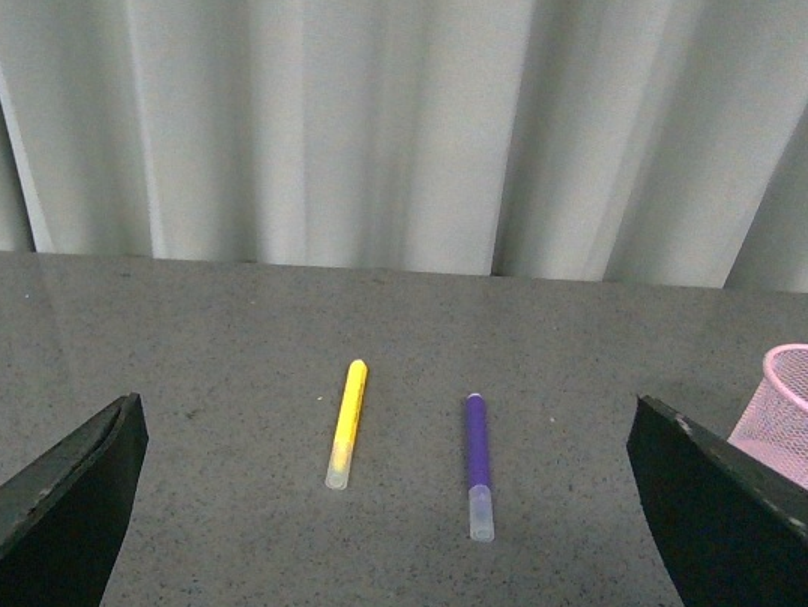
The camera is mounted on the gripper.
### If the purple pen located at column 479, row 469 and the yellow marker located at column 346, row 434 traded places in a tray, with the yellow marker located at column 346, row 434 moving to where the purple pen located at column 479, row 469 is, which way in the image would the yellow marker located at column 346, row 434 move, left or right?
right

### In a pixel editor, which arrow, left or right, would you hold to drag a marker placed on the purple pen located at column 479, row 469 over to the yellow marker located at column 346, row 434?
left

